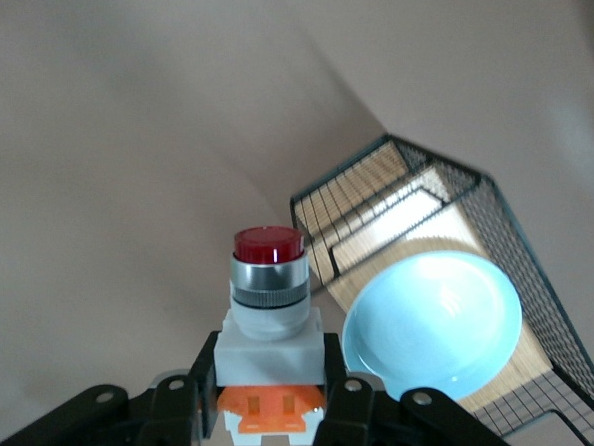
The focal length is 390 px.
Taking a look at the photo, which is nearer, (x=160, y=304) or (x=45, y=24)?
(x=45, y=24)

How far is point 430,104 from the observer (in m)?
0.49

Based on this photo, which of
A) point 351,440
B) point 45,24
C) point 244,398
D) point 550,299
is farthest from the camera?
point 45,24

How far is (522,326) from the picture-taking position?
1.381 feet

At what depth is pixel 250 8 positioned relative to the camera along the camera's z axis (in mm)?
444

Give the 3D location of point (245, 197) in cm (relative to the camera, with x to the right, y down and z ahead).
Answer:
(-6.9, -3.4, 51.6)

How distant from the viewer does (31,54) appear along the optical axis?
448mm

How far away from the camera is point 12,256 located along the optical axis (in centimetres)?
52.6

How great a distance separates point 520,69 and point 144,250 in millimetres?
545

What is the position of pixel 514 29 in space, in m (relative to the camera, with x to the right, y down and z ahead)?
(0.265, -0.236, 0.466)

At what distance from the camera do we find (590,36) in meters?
0.47

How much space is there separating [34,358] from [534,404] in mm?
675

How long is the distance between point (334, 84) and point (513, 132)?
246 mm

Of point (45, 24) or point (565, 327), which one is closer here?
point (565, 327)

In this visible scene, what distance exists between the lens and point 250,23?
44.9cm

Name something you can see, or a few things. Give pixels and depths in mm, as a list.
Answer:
- button [268, 302]: 130 mm
- plate [434, 323]: 407 mm

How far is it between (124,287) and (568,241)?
0.65 m

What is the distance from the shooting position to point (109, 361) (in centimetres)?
58.8
